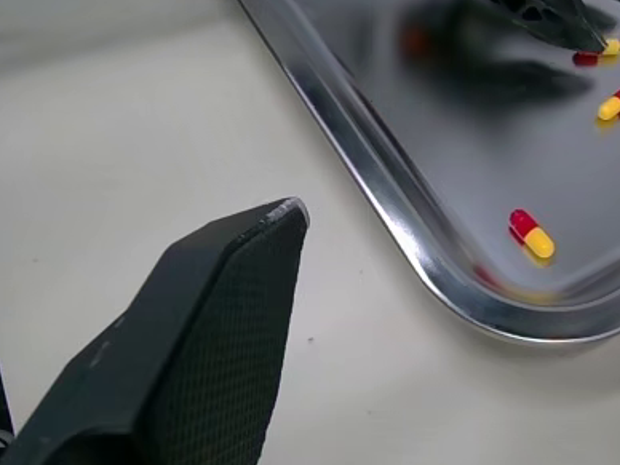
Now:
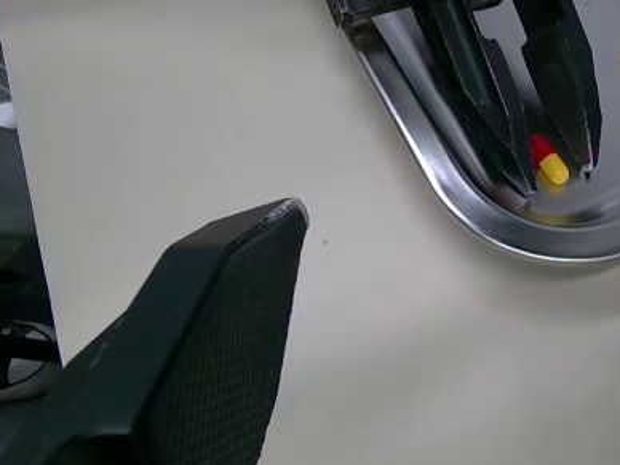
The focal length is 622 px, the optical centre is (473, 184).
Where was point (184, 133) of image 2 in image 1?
[152, 233]
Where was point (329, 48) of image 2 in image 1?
[299, 135]
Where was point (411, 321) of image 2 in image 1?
[403, 418]
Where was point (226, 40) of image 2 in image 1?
[192, 133]
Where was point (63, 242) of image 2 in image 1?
[22, 362]
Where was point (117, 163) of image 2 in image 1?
[81, 271]
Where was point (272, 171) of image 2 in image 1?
hidden
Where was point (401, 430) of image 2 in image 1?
out of view
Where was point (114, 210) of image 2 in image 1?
[78, 322]
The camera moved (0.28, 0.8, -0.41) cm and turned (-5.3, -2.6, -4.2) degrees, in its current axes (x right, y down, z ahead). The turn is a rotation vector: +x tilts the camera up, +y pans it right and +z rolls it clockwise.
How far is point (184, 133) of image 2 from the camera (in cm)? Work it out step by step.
Same point in image 1: (152, 233)
Lens distortion: small
Corrected for the turn = (152, 233) rotated by (5.3, 2.6, 4.2) degrees = (187, 153)
Disparity in y = 153 − 133 = 20 px
Pixels from centre = 153 − 184 = -31 px
Depth = (focal length × move down − pixels from centre × move ahead) / disparity = (622 × 0.8 − (-31) × (-0.41)) / 20 = (497.6 − 12.71) / 20 = 484.89 / 20 = 24.2 cm
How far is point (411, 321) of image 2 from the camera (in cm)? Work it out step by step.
Same point in image 1: (403, 418)
Lens distortion: small
Corrected for the turn = (403, 418) rotated by (5.3, 2.6, 4.2) degrees = (419, 349)
Disparity in y = 349 − 321 = 28 px
Pixels from centre = 349 − 184 = 165 px
Depth = (focal length × move down − pixels from centre × move ahead) / disparity = (622 × 0.8 − 165 × (-0.41)) / 28 = (497.6 − (-67.65)) / 28 = 565.25 / 28 = 20.2 cm
